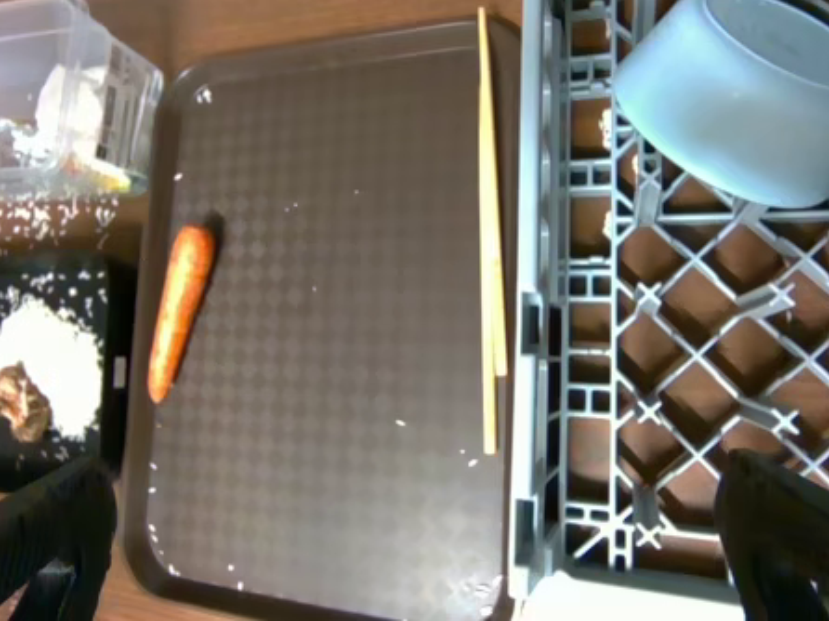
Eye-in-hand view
(1) Is 'go left' good advice for getting the gripper to the orange carrot, judging by the camera view?
Solution: Yes
(2) Was the camera aimed too far right to have the orange carrot centred?
Solution: Yes
